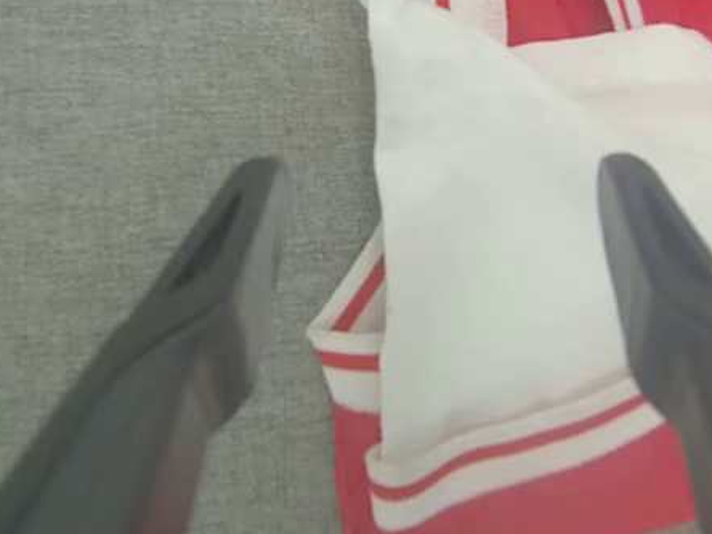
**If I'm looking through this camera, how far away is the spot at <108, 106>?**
That's 19.1 centimeters.

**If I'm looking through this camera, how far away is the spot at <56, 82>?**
That's 19.1 centimeters.

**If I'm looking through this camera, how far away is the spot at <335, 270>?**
That's 19.4 centimeters.

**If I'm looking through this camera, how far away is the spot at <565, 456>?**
That's 17.7 centimeters.

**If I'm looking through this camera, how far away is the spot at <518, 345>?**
That's 17.5 centimeters.

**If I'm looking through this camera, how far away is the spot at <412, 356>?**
That's 17.5 centimeters.

